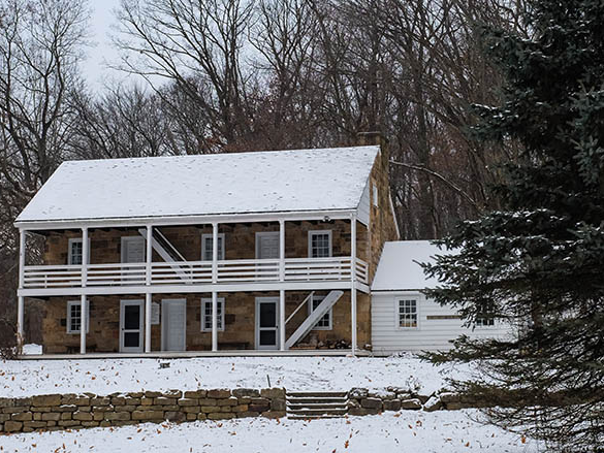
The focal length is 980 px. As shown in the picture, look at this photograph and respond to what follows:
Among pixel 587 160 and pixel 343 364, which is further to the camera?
pixel 343 364

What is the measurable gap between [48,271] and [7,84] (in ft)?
47.3

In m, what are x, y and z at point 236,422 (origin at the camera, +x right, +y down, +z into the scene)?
(-1.18, 3.57, 17.87)

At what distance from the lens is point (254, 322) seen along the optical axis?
28.0m

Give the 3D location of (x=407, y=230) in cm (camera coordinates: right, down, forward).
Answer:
(447, 17, 4148)

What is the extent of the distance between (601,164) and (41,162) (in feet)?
106

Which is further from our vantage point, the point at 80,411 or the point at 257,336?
the point at 257,336

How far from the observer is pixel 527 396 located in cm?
1146

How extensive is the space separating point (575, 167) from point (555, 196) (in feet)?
1.38

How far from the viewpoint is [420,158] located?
37666mm

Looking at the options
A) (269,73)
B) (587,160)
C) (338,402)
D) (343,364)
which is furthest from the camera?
(269,73)

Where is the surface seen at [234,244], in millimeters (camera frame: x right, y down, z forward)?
(-1961, 513, 28686)

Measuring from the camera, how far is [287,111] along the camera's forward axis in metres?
40.9

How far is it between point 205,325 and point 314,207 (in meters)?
5.07

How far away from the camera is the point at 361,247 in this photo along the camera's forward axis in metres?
27.9

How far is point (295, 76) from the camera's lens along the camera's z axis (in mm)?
40670

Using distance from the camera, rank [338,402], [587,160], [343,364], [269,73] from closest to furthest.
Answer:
1. [587,160]
2. [338,402]
3. [343,364]
4. [269,73]

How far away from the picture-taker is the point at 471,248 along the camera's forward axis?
11.9 m

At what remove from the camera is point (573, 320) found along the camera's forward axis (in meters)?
10.9

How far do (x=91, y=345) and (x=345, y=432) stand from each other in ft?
47.2

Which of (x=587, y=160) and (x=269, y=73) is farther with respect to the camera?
(x=269, y=73)

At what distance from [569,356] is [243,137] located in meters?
31.0

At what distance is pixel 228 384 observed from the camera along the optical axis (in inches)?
767
